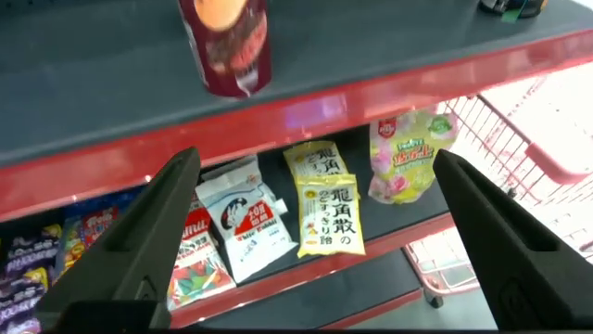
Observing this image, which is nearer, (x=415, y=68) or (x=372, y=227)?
(x=415, y=68)

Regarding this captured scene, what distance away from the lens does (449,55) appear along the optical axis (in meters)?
0.305

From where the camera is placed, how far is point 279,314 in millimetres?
915

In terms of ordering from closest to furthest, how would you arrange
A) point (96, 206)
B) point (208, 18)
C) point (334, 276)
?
point (208, 18), point (96, 206), point (334, 276)

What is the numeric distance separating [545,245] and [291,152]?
674 millimetres

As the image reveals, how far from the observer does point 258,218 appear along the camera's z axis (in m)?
0.620

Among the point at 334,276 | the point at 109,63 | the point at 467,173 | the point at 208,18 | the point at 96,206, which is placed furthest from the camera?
the point at 334,276

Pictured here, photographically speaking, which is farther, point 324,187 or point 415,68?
point 324,187

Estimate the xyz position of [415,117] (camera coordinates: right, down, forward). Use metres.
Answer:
(0.225, -0.110, 0.579)

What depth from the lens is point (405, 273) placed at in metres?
0.987

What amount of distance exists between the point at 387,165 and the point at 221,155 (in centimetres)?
41.6

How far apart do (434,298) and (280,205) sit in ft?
2.218

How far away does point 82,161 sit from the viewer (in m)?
0.241

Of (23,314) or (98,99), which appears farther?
(23,314)

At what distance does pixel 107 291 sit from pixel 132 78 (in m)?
0.283

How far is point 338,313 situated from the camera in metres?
0.921

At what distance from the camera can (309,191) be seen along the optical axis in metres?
0.678

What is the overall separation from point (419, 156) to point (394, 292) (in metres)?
0.537

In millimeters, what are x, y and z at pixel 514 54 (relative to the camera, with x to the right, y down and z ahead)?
(231, -129, 324)

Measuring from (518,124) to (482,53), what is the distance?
31.5 cm

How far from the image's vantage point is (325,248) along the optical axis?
1.968 feet

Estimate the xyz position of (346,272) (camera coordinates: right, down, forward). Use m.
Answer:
(0.159, 0.309, 0.987)

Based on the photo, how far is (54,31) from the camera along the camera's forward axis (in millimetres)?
373
